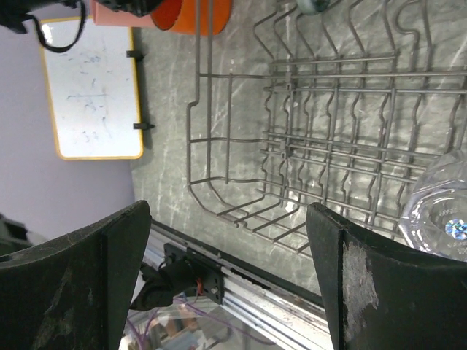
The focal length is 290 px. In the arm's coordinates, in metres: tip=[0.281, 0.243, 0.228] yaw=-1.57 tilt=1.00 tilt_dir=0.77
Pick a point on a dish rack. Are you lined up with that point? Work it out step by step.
Dish rack: pixel (357, 90)
Going straight down, the gripper lands at: (388, 157)
Gap right in the picture ≈ -0.039 m
Gap up in the picture ≈ 0.066 m
Picture right, in the arm's axes = (cos(yaw), sin(yaw)) = (cos(-1.57), sin(-1.57)) = (0.001, -1.000)
Picture up, in the arm's axes = (-sin(yaw), cos(yaw)) = (1.000, 0.001)
Move = gap right * picture right + gap up * picture up = -0.039 * (0.001, -1.000) + 0.066 * (1.000, 0.001) = (0.066, 0.039) m
New position = tip + move = (0.281, 0.243) + (0.066, 0.039) = (0.347, 0.282) m
Length of the move = sqrt(0.066^2 + 0.039^2) = 0.077 m
Lined up (within 0.02 m)? 0.077 >= 0.02, so no
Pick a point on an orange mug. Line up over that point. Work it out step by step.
Orange mug: pixel (174, 16)
Going straight down, the gripper lands at: (388, 157)
Gap right in the picture ≈ -0.281 m
Gap up in the picture ≈ 0.172 m
Picture right, in the arm's axes = (cos(yaw), sin(yaw)) = (cos(-1.57), sin(-1.57)) = (0.001, -1.000)
Picture up, in the arm's axes = (-sin(yaw), cos(yaw)) = (1.000, 0.001)
Move = gap right * picture right + gap up * picture up = -0.281 * (0.001, -1.000) + 0.172 * (1.000, 0.001) = (0.172, 0.281) m
New position = tip + move = (0.281, 0.243) + (0.172, 0.281) = (0.453, 0.524) m
Length of the move = sqrt(0.172^2 + 0.281^2) = 0.329 m
Lined up already (within 0.02 m)? 0.329 >= 0.02, so no
